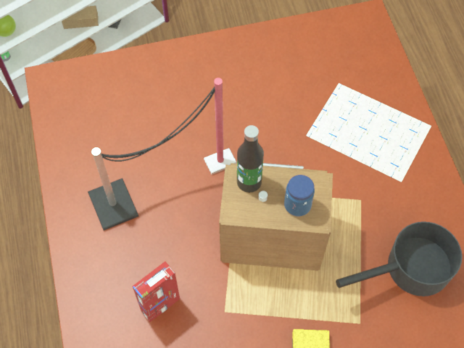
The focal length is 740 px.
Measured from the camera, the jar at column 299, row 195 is one hundred sixty-five centimetres away.
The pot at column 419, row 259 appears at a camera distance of one hundred ninety-four centimetres.
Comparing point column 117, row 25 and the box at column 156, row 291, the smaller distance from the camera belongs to the box at column 156, row 291.
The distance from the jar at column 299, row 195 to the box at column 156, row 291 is forty-one centimetres.
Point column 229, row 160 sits two hundred seven centimetres from the camera.
